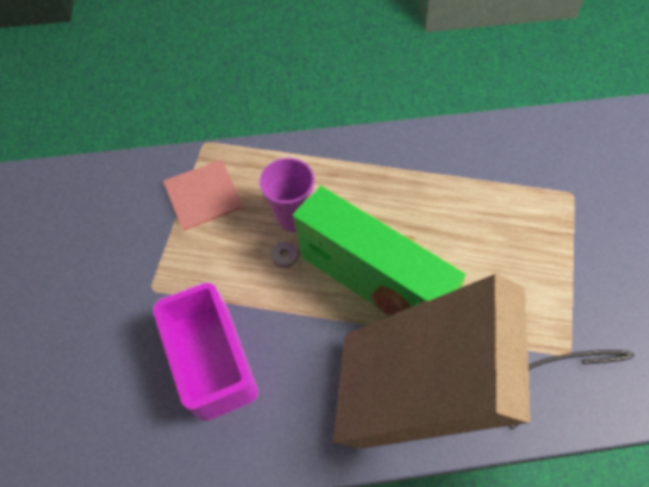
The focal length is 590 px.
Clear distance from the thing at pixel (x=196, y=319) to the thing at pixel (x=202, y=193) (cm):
12.5 centimeters
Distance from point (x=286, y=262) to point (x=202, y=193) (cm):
17.2 centimeters
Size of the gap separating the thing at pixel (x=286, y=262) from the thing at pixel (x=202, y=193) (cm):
8.3 centimeters
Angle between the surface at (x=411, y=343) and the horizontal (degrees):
53°
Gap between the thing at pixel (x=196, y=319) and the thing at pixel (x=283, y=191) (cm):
12.8 centimeters
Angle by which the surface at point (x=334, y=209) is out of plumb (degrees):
90°
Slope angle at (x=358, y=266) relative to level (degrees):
89°
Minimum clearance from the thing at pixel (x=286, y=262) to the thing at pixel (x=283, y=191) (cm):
1.9 centimeters
